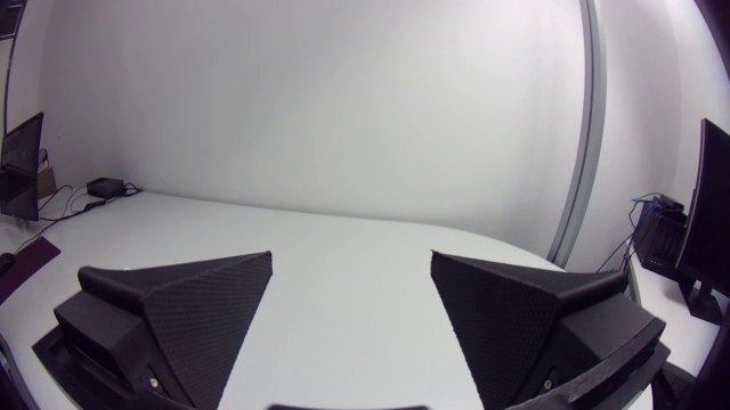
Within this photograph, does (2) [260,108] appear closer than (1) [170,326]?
No

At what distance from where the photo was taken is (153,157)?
32.21 inches

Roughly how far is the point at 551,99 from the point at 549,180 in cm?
27.8

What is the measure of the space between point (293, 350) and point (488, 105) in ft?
2.528

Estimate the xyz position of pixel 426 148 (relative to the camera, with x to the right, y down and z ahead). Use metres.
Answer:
(0.205, -0.125, 0.730)

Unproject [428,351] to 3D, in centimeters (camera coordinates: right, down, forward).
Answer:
(11.0, 24.2, 32.9)

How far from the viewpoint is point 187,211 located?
2.421ft

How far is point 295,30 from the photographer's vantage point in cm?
64.1

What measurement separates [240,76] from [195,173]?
390 millimetres

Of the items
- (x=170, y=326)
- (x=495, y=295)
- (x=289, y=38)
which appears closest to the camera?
(x=170, y=326)

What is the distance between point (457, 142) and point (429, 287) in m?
0.436

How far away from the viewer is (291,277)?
0.492 meters

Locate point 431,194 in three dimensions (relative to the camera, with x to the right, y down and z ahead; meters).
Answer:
(0.234, 0.008, 0.774)

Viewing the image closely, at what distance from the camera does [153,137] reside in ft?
2.583

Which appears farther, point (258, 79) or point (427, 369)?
point (258, 79)

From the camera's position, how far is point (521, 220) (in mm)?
775

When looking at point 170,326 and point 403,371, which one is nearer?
point 170,326

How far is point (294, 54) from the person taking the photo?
2.187 ft

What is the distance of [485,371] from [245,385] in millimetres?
324

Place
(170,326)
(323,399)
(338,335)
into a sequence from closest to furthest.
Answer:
1. (170,326)
2. (323,399)
3. (338,335)

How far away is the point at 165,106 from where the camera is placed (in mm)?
742

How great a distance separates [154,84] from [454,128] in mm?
1081

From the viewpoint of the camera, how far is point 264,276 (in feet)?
0.330
